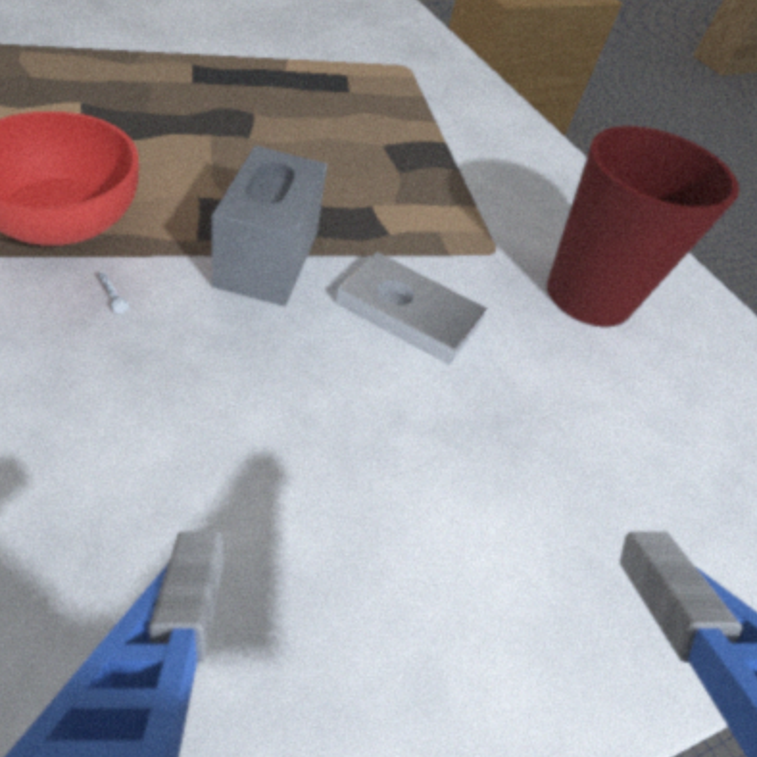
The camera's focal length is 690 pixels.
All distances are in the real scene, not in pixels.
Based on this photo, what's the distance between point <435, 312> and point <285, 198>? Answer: 9 centimetres
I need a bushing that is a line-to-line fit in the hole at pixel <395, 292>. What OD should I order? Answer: 2 centimetres
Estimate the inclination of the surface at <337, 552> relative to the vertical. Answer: 90 degrees
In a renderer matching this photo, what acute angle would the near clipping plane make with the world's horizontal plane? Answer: 42 degrees
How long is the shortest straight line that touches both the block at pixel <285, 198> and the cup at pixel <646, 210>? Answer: 12 centimetres
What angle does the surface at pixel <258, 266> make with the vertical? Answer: 0 degrees
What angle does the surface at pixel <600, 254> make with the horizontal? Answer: 83 degrees
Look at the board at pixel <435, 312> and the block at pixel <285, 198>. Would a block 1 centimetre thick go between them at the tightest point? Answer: Yes
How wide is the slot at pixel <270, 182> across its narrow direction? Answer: 2 centimetres
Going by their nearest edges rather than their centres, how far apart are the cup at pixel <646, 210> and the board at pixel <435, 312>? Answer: 5 centimetres
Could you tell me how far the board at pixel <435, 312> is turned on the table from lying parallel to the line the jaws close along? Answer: 34 degrees
